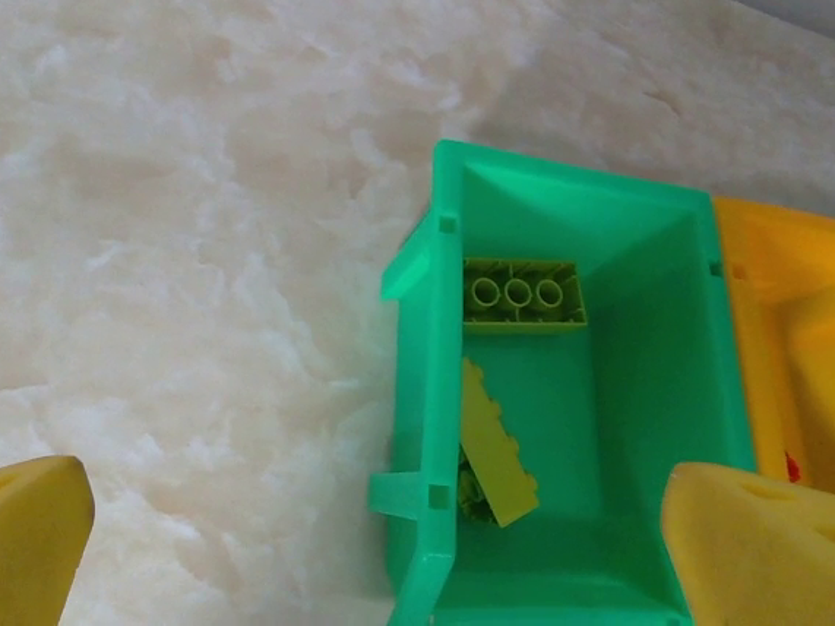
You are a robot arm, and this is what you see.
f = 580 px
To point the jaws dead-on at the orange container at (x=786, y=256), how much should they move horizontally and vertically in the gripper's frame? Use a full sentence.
To line the gripper up with the orange container at (x=786, y=256) in its own frame, it should move 0.191 m to the right and 0.035 m down.
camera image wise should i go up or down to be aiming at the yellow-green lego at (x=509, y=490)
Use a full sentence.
In the wrist camera frame, the gripper points at the yellow-green lego at (x=509, y=490) by going down.
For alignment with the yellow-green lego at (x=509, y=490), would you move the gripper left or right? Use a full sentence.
To center on the yellow-green lego at (x=509, y=490), the arm must translate right.
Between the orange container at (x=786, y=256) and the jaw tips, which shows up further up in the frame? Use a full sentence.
The orange container at (x=786, y=256) is further up in the frame.
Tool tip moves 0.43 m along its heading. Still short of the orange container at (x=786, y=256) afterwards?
no
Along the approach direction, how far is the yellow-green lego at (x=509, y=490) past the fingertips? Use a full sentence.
The forward distance from the fingertips along the tool axis to the yellow-green lego at (x=509, y=490) is 0.093 m.
